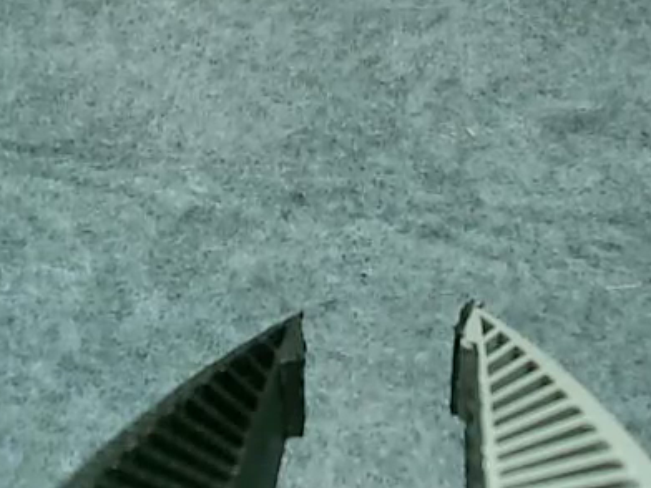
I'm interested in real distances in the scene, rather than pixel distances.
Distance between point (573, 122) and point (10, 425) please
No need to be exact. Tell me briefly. About 15 cm, straight-line.
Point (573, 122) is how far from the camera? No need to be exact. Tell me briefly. About 18 cm.
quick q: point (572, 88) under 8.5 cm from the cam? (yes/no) no
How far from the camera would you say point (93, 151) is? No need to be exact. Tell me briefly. Somewhere near 19 cm.
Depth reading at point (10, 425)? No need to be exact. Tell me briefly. Estimated at 17 cm.
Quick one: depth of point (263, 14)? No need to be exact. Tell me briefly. Close to 19 cm.
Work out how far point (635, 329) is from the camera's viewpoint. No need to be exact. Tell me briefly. 16 cm.
